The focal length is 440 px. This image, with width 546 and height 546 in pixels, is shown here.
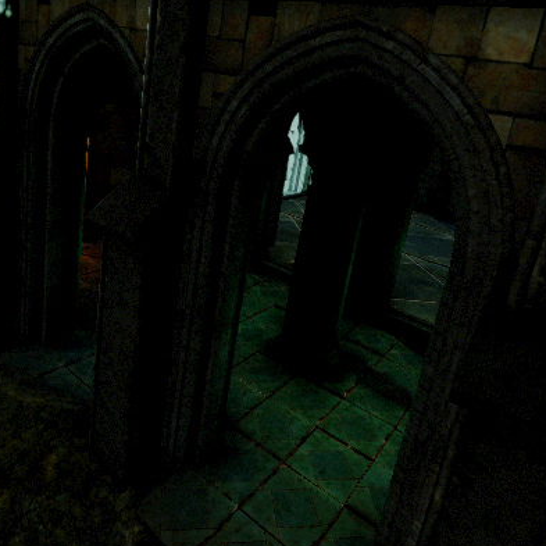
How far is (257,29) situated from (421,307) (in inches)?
310

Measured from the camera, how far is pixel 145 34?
3.98 meters

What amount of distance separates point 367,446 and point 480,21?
5.12m

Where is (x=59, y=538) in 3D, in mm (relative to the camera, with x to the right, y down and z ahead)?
(-1948, 2364, 4467)

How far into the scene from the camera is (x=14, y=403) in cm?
548

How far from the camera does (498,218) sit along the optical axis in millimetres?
2730

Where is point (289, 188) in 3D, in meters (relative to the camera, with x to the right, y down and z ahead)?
(0.73, -3.68, 18.44)

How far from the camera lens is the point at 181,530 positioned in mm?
4649

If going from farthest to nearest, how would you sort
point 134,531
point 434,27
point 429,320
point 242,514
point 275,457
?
point 429,320 → point 275,457 → point 242,514 → point 134,531 → point 434,27

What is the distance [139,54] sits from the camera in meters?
4.08

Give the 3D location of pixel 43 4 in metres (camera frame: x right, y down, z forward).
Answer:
(-2.67, -3.13, 4.77)

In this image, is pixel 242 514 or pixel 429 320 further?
pixel 429 320

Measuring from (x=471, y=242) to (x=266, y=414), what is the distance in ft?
13.8

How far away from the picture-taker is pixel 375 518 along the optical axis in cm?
514

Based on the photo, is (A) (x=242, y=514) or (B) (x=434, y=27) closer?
(B) (x=434, y=27)

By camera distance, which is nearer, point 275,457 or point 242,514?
point 242,514

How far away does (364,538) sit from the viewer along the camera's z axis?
494cm

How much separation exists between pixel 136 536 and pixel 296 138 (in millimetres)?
15330

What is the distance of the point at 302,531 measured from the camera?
4.89 m

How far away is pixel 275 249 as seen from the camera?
11857 mm

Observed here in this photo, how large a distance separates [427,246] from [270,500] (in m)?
11.0

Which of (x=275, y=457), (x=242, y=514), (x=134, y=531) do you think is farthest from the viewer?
(x=275, y=457)

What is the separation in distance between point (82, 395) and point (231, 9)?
16.7 feet
